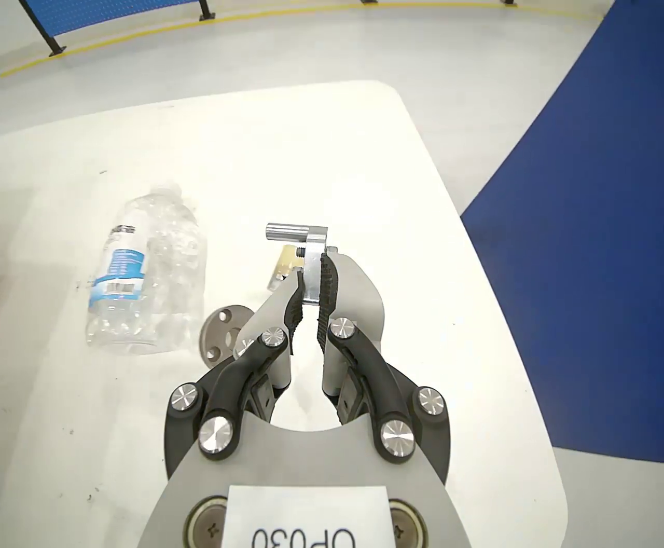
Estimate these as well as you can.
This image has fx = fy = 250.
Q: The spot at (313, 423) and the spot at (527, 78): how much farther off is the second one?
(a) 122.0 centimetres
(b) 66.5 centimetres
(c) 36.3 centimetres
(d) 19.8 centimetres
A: a
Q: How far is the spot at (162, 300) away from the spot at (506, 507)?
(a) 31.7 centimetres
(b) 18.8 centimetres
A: a
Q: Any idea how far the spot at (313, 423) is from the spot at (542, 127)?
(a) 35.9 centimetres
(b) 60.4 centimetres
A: b
